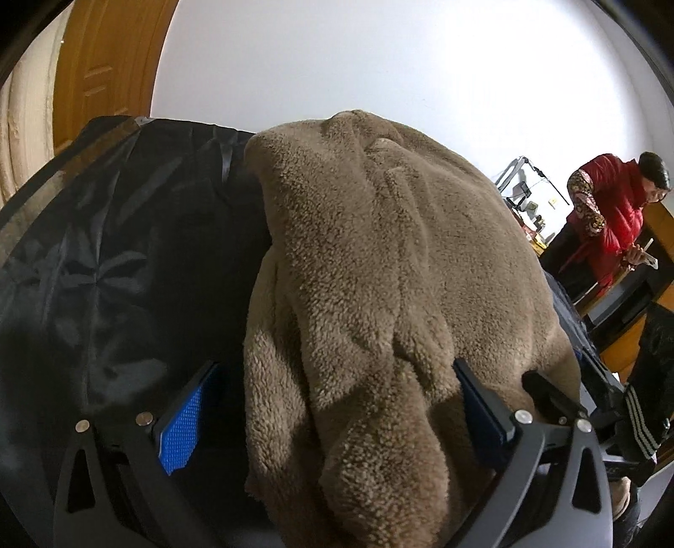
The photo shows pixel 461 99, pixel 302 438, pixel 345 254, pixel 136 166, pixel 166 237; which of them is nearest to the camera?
pixel 302 438

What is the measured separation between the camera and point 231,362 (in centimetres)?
11.5

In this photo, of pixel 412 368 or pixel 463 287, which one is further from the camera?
pixel 463 287

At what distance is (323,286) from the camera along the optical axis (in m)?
0.086

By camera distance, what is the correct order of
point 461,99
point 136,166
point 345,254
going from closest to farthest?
point 345,254 → point 136,166 → point 461,99

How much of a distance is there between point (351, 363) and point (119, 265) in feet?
0.441

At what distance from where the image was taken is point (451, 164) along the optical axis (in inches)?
6.69

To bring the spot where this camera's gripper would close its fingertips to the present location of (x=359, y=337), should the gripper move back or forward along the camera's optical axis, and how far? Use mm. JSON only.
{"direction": "back", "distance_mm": 52}

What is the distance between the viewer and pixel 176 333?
10.6 centimetres

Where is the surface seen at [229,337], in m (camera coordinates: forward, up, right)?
(0.122, -0.026, -0.050)

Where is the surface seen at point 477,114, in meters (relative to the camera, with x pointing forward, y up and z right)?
(1.105, 1.030, 0.885)

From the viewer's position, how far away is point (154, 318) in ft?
0.343

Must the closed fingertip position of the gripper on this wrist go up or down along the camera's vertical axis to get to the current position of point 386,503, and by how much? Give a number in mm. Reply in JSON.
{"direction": "down", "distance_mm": 20}

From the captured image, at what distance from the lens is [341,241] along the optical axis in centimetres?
9.4

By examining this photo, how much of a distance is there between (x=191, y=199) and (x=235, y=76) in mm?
1356

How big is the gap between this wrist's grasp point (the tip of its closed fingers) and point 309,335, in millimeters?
55

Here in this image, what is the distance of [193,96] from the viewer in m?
0.997

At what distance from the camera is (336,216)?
0.098 m

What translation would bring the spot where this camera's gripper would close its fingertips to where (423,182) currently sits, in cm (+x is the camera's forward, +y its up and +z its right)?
(0.0, 9.3, 5.3)

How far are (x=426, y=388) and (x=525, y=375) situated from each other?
0.059 m

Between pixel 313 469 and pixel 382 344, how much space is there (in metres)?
0.046

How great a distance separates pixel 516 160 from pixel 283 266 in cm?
197.5

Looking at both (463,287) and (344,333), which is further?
(463,287)

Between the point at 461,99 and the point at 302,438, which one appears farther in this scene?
the point at 461,99

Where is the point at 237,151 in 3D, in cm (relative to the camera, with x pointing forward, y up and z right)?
(24.2, 14.8, -10.1)

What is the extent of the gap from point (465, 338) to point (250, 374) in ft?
0.277

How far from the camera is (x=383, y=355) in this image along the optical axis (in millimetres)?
77
